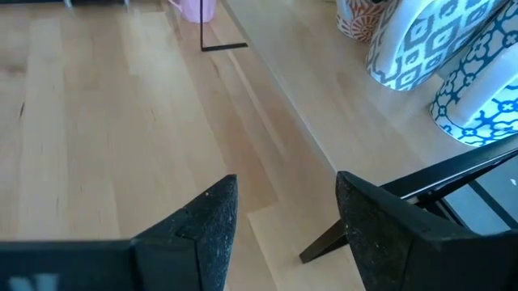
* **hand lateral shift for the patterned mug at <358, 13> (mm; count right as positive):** 104
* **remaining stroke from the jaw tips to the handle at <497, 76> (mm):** 101
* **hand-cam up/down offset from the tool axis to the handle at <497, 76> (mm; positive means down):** -36
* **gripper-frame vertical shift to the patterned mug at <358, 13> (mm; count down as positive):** -92
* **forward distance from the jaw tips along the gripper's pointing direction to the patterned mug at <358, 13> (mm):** 239
